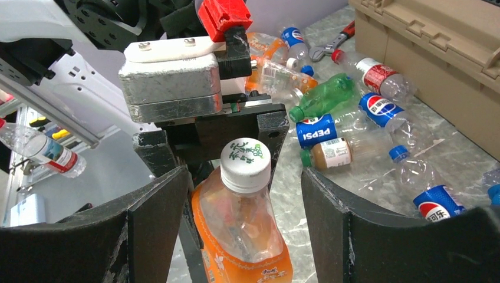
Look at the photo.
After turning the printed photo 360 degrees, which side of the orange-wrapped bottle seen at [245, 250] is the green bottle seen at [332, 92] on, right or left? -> Right
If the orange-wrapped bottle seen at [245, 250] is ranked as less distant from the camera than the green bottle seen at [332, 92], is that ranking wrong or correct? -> Correct
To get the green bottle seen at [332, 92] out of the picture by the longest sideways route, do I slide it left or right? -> Left
